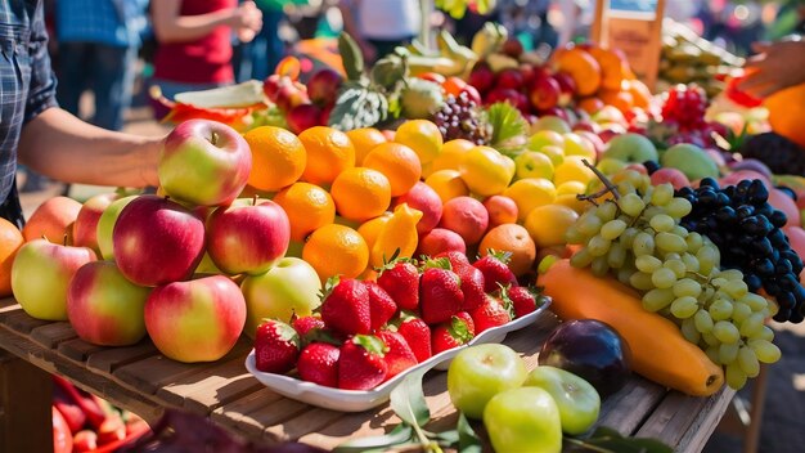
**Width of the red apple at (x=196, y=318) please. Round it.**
8 cm

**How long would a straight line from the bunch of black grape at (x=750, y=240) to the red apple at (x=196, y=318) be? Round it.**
49 cm

